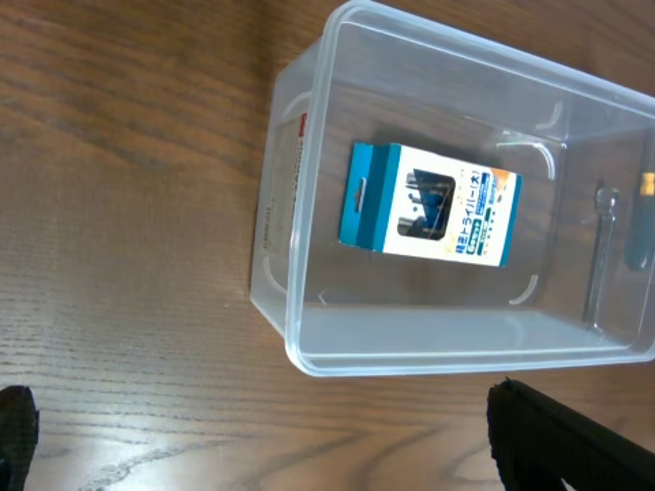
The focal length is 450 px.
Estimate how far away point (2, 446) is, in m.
0.078
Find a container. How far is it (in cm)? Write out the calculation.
Position in the image: (452, 364)
Edges: (446, 373), (503, 45)
Span in the image = sqrt((503 - 446)^2 + (373 - 45)^2) = 333 px
Real span ≈ 19.0 cm
Depth = focal length * real span / span in the image = 450 * 19.0 / 333 = 25.7 cm
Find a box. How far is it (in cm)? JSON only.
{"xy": [427, 205], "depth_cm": 31.8}
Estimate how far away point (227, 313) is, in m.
0.305
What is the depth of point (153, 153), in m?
0.274
